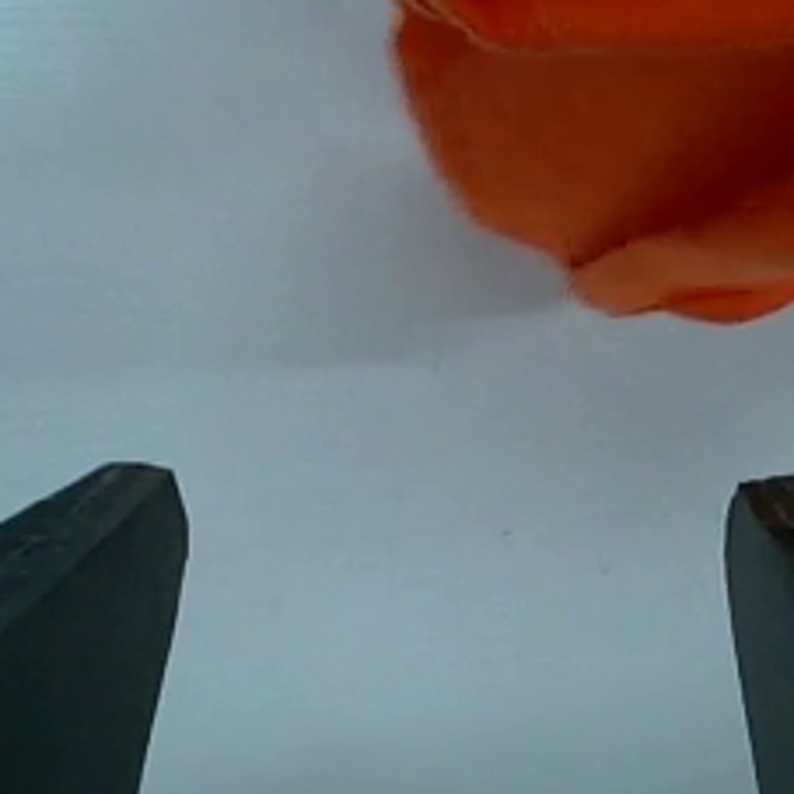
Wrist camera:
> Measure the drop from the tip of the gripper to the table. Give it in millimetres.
252
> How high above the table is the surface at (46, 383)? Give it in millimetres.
0
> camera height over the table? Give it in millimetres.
393
